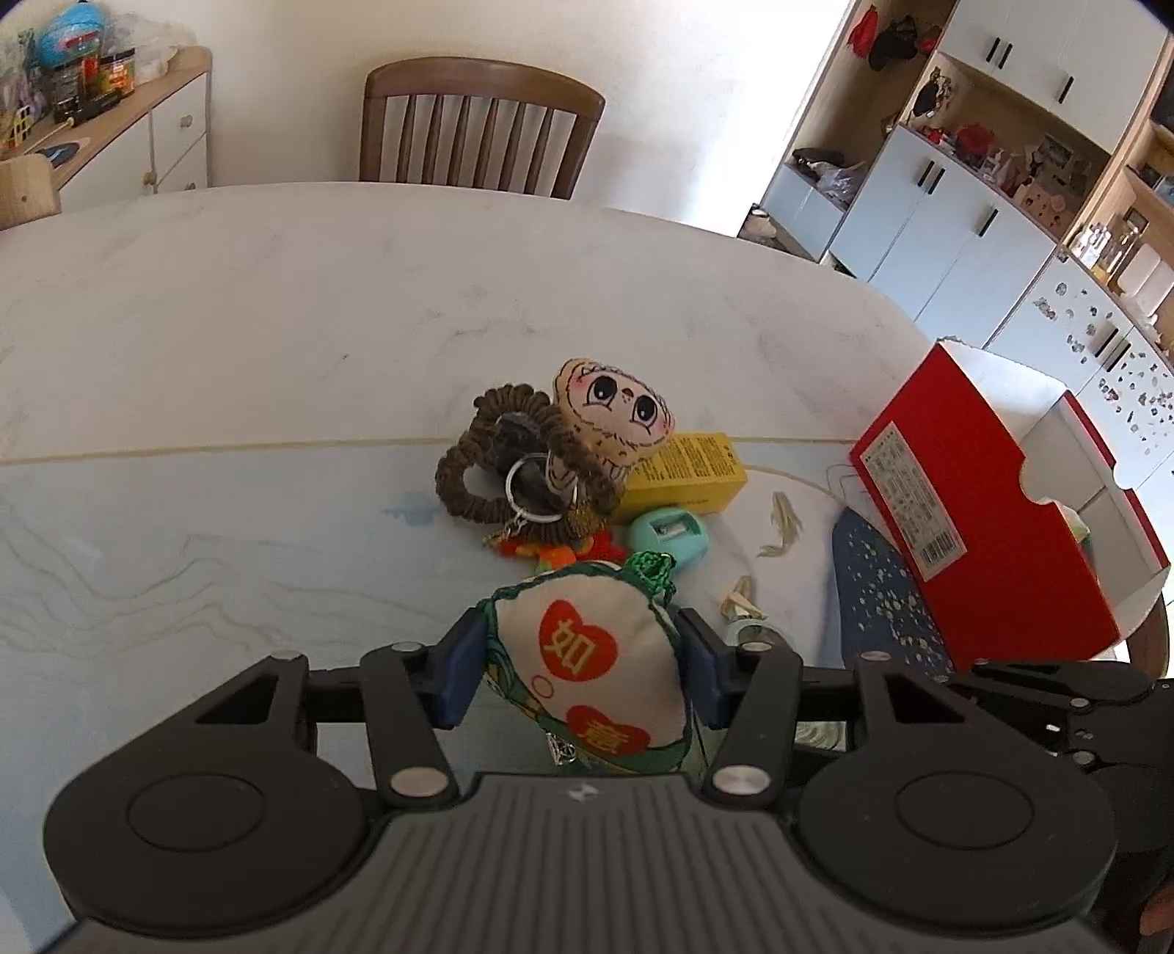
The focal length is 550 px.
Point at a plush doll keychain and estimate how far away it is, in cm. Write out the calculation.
Location: (610, 419)
Edge pixels: (496, 523), (610, 366)
Apparent span = sqrt((610 - 496)^2 + (523 - 366)^2) = 194 px
True span: about 8.2 cm
Distance = focal length * true span / apparent span = 550 * 8.2 / 194 = 23.2 cm
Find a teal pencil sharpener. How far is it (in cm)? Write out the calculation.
Location: (668, 533)
Edge pixels: (632, 522), (706, 548)
Apparent span = sqrt((706 - 632)^2 + (548 - 522)^2) = 78 px
True span: about 3.6 cm
Distance = focal length * true span / apparent span = 550 * 3.6 / 78 = 25.4 cm
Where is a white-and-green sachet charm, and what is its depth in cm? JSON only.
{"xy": [588, 661], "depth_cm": 12.9}
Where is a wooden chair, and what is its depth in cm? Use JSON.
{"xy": [486, 80], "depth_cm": 79.9}
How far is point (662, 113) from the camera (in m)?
1.01
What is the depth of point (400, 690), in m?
0.09
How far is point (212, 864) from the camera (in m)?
0.04
